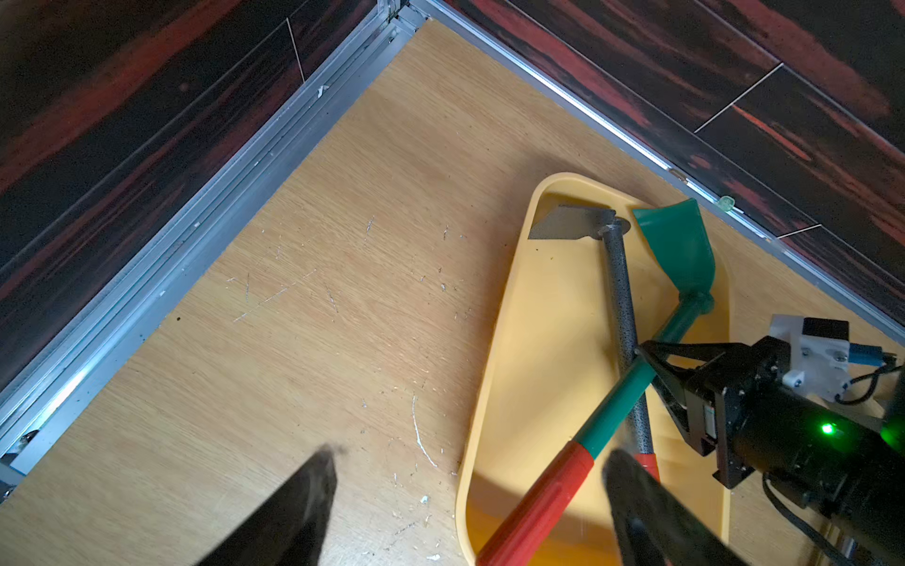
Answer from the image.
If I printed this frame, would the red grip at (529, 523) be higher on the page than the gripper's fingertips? No.
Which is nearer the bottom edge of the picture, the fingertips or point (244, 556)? Point (244, 556).
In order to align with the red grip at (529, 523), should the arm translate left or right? Right.
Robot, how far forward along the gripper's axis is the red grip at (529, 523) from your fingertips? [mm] 69 millimeters.
